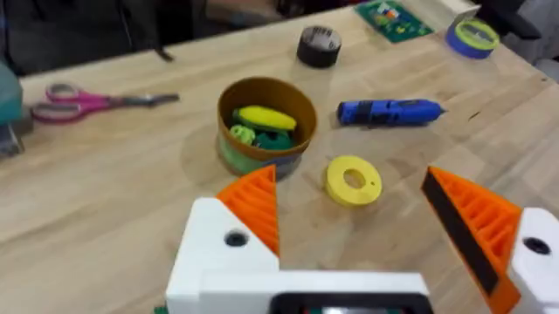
Relative to the camera, the yellow vegetable seen at (266, 118) sits at a depth of 18.0 inches.
In this photo, of the point at (378, 169) and the point at (373, 96), the one closer to the camera is the point at (378, 169).
From the viewpoint of this photo, the point at (419, 224) is 19.2 inches away.
Seen from the camera, the point at (91, 188) lies at a depth of 16.8 inches.
In the comparison between the point at (153, 62) and the point at (105, 157), the closer to the camera is the point at (105, 157).
The point at (378, 169) lies at a distance from the yellow vegetable seen at (266, 118) of about 8.5 inches.
